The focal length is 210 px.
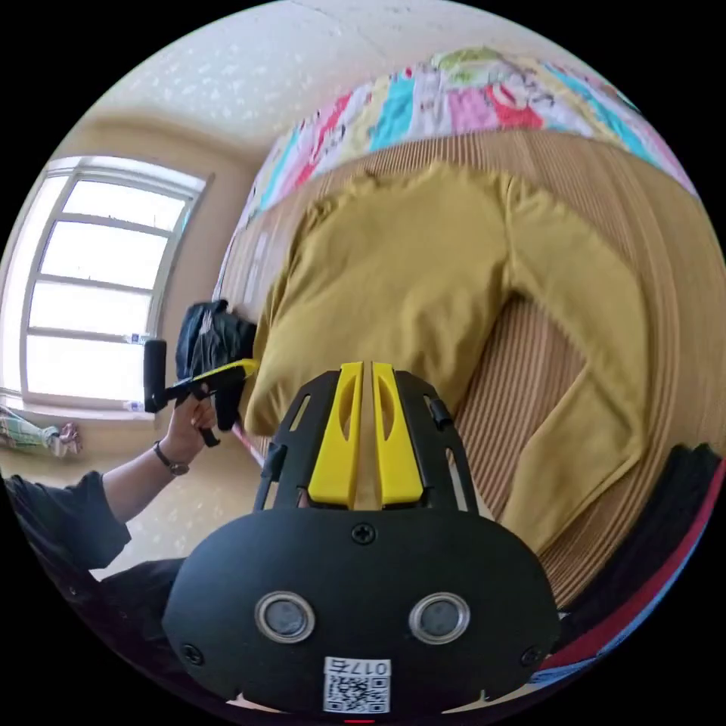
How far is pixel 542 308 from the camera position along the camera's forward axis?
18.3 centimetres

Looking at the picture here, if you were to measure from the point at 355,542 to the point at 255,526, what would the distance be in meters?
0.027

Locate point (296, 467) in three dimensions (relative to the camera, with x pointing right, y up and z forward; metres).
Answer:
(-0.023, -0.033, 0.065)

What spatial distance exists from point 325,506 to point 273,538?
0.065 feet

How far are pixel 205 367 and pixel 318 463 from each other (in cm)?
61.0

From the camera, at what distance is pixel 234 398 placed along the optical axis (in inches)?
21.48

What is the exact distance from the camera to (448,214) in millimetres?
238

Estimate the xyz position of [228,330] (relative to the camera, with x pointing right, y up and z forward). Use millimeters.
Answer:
(-355, 103, 483)

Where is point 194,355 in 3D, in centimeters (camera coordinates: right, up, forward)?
(-50.6, 4.1, 51.6)

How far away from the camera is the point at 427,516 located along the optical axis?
4.7cm

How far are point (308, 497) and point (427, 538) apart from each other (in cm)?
3.8

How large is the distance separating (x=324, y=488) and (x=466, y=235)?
304 millimetres

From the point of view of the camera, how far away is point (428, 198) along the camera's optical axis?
255 millimetres

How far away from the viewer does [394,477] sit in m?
0.064

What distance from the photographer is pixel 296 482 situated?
6.1 cm

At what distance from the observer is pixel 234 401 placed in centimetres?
54.9

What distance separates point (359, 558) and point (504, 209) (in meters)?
0.357

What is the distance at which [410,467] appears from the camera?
67 mm
